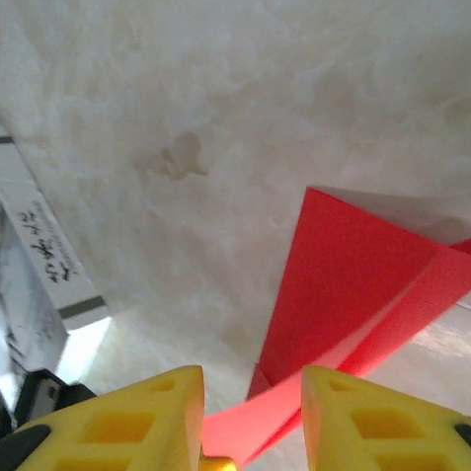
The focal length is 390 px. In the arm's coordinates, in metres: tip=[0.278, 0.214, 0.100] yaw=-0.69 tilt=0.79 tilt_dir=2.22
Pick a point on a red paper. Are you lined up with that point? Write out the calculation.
Red paper: pixel (365, 282)
Where the gripper would land if lowered vertically: (401, 285)
Gap right in the image ≈ -0.015 m
Gap up in the image ≈ -0.004 m
Image right, in the arm's axes = (cos(yaw), sin(yaw)) = (cos(-0.69), sin(-0.69)) = (0.771, -0.637)
Image up, in the arm's axes = (-sin(yaw), cos(yaw)) = (0.637, 0.771)
Move = gap right · image right + gap up · image up = -0.015 · (0.771, -0.637) + (-0.004) · (0.637, 0.771) = (-0.014, 0.006) m
Target = tip + move = (0.278, 0.214) + (-0.014, 0.006) = (0.264, 0.220) m
Length of the move = √((-0.014)² + 0.006²) = 0.015 m
Lined up (within 0.02 m)? 0.015 < 0.02, so yes
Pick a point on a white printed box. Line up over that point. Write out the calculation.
White printed box: pixel (58, 318)
Where the gripper would land if lowered vertically: (401, 285)
Gap right in the image ≈ -0.279 m
Gap up in the image ≈ -0.100 m
Image right, in the arm's axes = (cos(yaw), sin(yaw)) = (cos(-0.69), sin(-0.69)) = (0.771, -0.637)
Image up, in the arm's axes = (-sin(yaw), cos(yaw)) = (0.637, 0.771)
Move = gap right · image right + gap up · image up = -0.279 · (0.771, -0.637) + (-0.100) · (0.637, 0.771) = (-0.279, 0.101) m
Target = tip + move = (0.278, 0.214) + (-0.279, 0.101) = (-0.001, 0.315) m
Length of the move = √((-0.279)² + 0.101²) = 0.297 m
Lined up before the move (within 0.02 m)? 0.297 ≥ 0.02, so no
